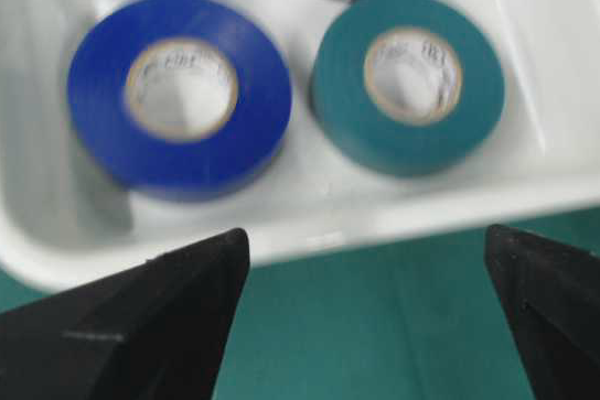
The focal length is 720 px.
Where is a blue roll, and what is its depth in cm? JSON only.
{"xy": [99, 110], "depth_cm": 23.9}
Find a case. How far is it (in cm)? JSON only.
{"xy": [586, 131], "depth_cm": 27.1}
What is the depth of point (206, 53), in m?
0.25
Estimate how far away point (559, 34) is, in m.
0.28
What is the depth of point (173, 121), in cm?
24.9
